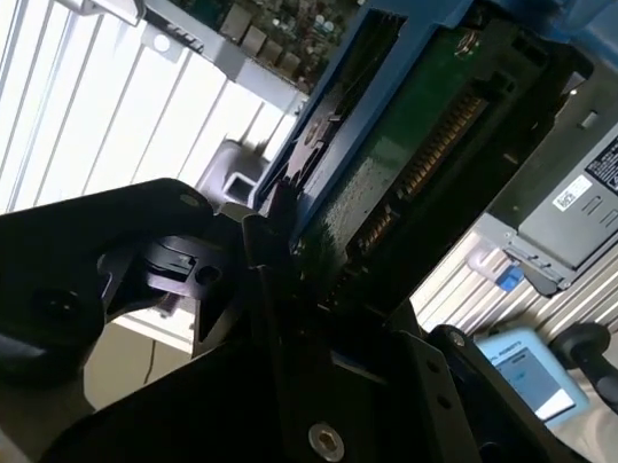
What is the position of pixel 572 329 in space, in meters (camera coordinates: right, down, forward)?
(0.350, 0.130, 0.604)

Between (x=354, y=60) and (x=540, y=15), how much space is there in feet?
0.26

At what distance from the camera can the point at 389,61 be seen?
0.12 metres

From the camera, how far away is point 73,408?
64 millimetres

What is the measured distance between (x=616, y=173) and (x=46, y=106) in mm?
486

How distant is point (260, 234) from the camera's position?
0.12 meters

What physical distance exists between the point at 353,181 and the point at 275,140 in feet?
1.15

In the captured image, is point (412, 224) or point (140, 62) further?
point (140, 62)

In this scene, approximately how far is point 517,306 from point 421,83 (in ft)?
1.77

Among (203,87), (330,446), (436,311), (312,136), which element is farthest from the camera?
(436,311)

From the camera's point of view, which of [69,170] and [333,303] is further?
[69,170]

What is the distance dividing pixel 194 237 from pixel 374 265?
0.04m

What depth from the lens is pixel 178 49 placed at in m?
0.27

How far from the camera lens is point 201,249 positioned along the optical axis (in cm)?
10.5

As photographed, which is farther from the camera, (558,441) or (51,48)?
(51,48)

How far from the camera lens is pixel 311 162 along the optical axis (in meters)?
0.15

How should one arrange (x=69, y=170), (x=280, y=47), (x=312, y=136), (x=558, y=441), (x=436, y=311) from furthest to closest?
(x=436, y=311) > (x=69, y=170) > (x=280, y=47) > (x=312, y=136) > (x=558, y=441)

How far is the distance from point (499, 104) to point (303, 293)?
0.180 ft

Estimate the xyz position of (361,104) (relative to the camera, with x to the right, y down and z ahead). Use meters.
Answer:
(0.015, -0.036, 0.131)

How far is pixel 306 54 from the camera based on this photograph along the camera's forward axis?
405 mm

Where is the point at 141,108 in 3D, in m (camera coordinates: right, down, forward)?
(-0.162, -0.119, 0.437)

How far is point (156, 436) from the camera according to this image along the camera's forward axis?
2.47 inches

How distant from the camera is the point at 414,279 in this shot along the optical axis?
10.7 cm
